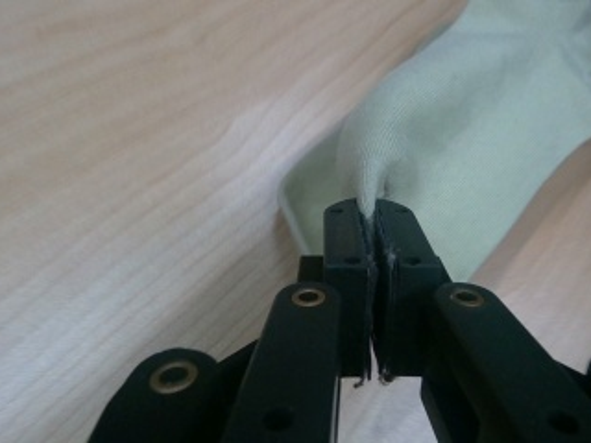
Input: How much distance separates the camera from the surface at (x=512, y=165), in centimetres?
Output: 15.5 centimetres
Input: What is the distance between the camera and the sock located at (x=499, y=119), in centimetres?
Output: 15.6 centimetres
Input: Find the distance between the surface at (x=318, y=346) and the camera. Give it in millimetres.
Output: 60 millimetres
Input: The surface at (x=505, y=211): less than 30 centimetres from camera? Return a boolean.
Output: true
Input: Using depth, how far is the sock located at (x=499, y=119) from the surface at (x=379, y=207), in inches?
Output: 3.6 inches
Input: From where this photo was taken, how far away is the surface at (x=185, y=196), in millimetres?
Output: 168 millimetres
